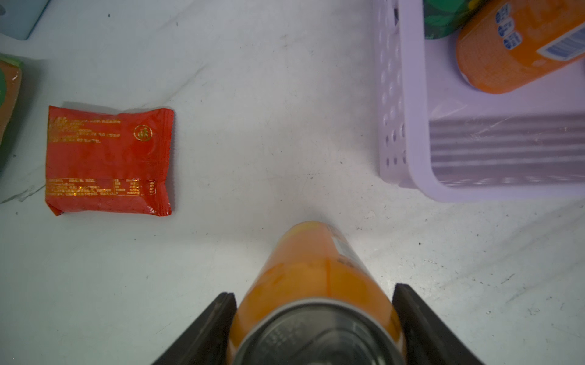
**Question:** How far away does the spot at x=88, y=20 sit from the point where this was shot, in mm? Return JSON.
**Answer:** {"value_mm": 175}

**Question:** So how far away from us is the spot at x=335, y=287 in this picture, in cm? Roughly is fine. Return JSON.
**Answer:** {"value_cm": 7}

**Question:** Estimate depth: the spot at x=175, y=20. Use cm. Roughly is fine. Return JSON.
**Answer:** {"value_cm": 17}

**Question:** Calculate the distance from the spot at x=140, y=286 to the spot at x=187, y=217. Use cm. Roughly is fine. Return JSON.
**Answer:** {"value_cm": 7}

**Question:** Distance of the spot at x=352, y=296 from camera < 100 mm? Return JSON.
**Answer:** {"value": true}

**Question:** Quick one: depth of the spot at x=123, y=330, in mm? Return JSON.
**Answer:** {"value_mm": 174}

